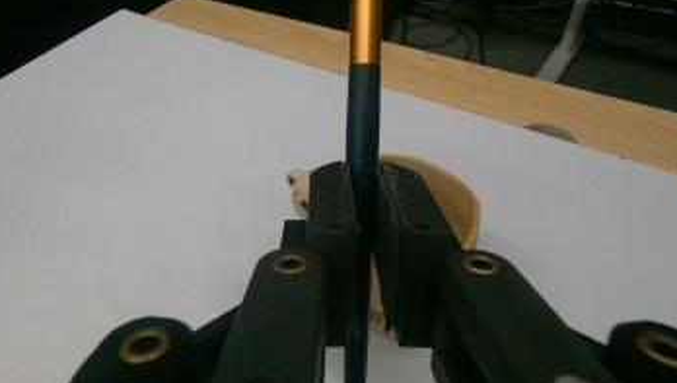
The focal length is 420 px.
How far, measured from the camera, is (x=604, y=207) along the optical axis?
0.28 metres

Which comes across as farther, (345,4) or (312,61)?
(345,4)

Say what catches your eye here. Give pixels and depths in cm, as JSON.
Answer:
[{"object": "pen", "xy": [362, 104], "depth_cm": 8.8}, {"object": "pot", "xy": [456, 207], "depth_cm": 21.3}]

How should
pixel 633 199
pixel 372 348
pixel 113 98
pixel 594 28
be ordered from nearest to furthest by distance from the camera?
pixel 372 348
pixel 633 199
pixel 113 98
pixel 594 28

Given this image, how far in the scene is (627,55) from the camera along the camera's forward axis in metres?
1.53

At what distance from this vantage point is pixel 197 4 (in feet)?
1.93

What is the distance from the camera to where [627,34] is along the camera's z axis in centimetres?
161.3

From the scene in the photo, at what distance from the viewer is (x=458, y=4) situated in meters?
1.84

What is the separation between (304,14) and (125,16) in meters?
1.10

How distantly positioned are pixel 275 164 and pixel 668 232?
0.887ft

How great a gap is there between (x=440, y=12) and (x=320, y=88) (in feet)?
5.45

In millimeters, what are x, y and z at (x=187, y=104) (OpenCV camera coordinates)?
(-146, -85, 406)

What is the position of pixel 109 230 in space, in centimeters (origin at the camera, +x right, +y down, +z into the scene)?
(-17.1, 2.9, 31.1)

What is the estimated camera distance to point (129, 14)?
1.793 feet

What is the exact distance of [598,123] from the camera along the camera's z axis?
1.197 ft

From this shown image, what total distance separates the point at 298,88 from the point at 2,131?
0.30 metres

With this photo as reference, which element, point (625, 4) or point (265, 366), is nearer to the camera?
point (265, 366)

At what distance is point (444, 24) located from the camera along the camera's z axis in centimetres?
178.0
